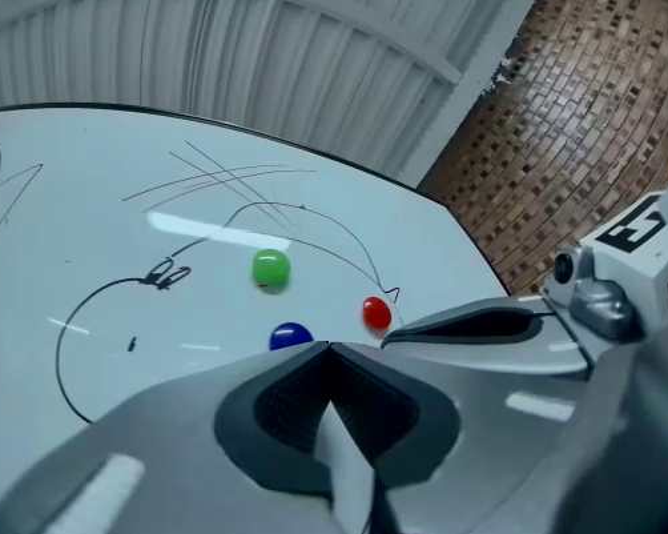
Please determine whether the point at x=332, y=217 is closer to the camera than the point at x=375, y=132. Yes or no? -> yes
Compute the depth of the point at x=423, y=199 in camera coordinates. Answer in centimeters. -> about 47.7 centimeters
Along the viewing direction, how far away is the point at x=357, y=189 (centimeters)? -> about 31.4 centimeters
Compute the depth of the point at x=190, y=348 in camera coordinates. Answer in centimeters. -> about 9.5 centimeters
What's the distance to the point at x=193, y=109 from the camera position (centimeters)? -> about 90.5 centimeters
